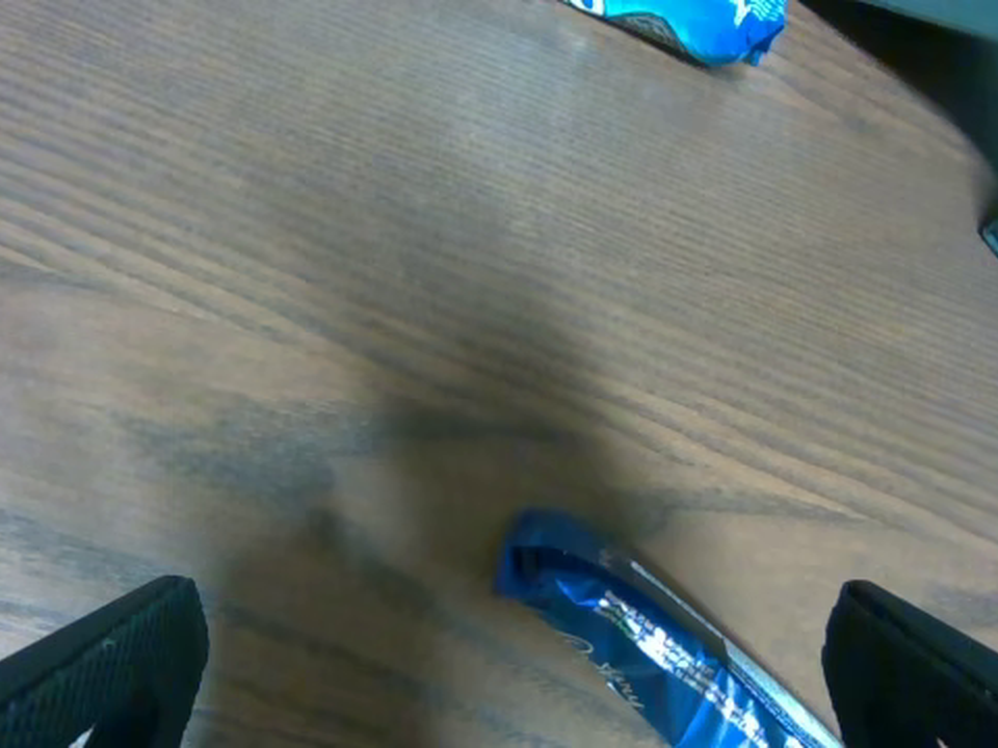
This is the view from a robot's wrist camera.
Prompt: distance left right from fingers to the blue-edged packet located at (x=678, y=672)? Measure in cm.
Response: 4.6 cm to the right

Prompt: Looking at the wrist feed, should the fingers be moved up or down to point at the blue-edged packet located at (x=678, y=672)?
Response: down

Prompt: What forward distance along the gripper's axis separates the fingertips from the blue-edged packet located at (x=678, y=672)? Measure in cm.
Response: 5.7 cm

